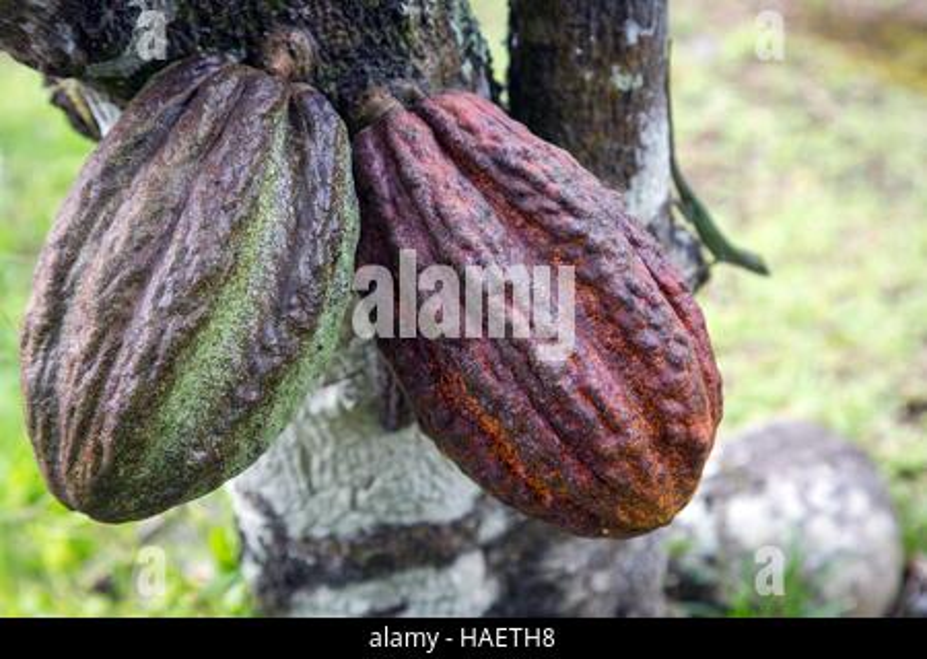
width across the cacao pod seen at 190,289 = 11.6 cm
the rock physical width = 14.9 cm
the cacao pod seen at 190,289 longest dimension = 18.2 cm
